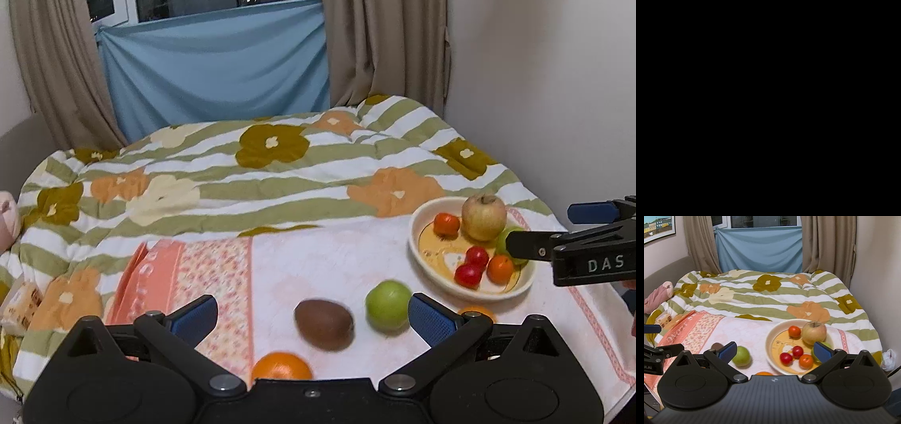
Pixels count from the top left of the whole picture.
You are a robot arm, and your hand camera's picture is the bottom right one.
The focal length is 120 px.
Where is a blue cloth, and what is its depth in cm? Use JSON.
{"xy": [759, 251], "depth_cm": 135.8}
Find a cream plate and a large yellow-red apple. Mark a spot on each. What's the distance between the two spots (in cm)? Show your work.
Cream plate: pixel (771, 357), depth ≈ 29.6 cm
Large yellow-red apple: pixel (814, 333), depth ≈ 29.6 cm
Offset across the image ≈ 12.8 cm
Depth offset = 29.6 - 29.6 = 0.0 cm
Distance = sqrt(offset across the image^2 + depth offset^2) = sqrt(12.8^2 + 0.0^2) = 12.8 cm
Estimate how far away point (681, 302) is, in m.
0.818
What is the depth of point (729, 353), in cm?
10.7
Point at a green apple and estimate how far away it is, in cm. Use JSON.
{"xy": [741, 356], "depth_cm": 27.0}
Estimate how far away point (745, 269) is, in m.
1.516
